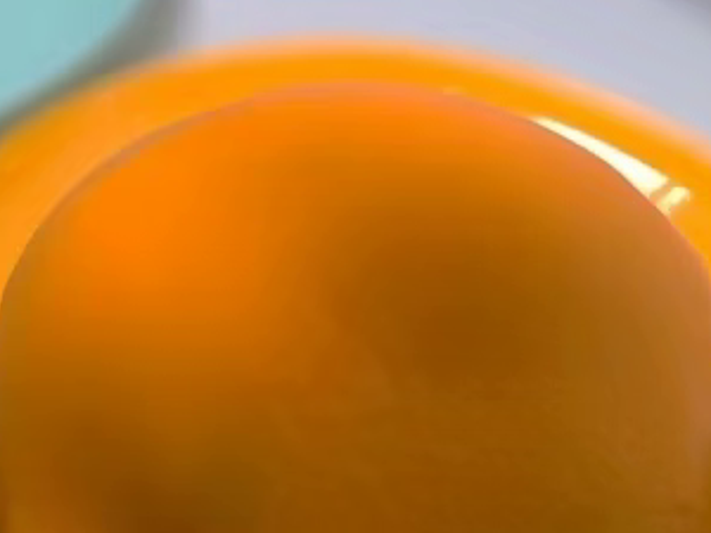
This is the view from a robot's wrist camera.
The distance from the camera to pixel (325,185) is 7.3 cm.
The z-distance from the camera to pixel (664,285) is 7.6 cm.
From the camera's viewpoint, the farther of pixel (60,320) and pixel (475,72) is pixel (475,72).
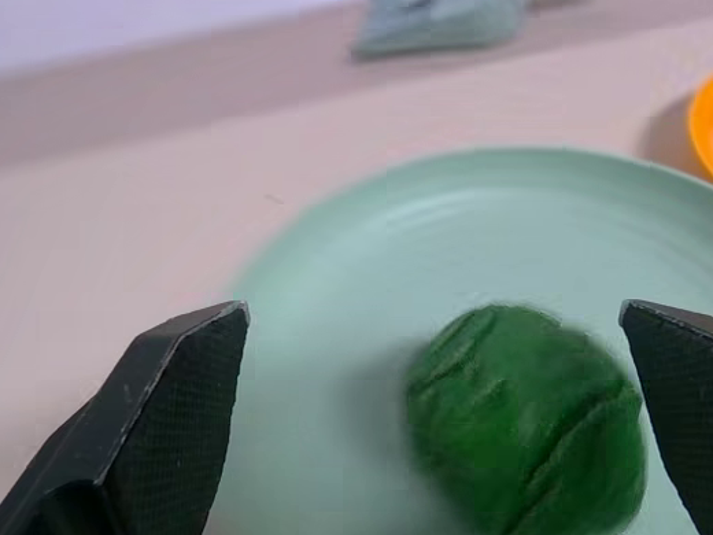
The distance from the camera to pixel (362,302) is 19.5 cm.
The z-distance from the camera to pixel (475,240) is 21.1 cm.
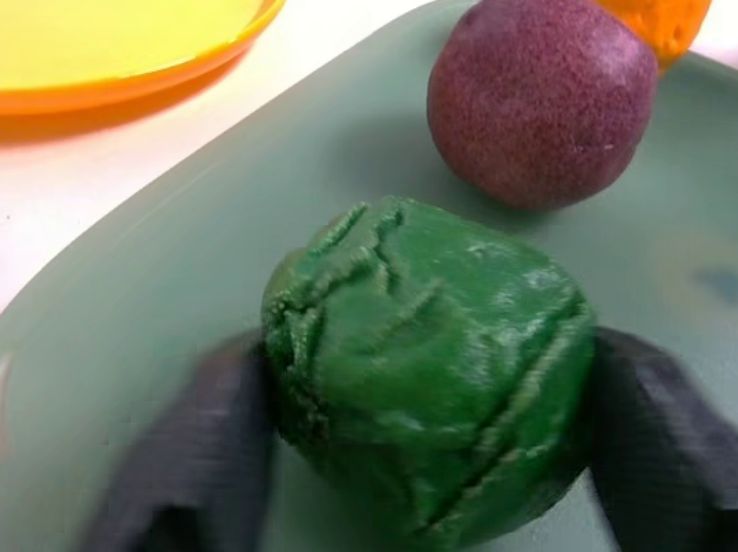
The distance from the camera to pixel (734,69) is 25.7 cm.
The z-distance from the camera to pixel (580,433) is 8.5 cm.
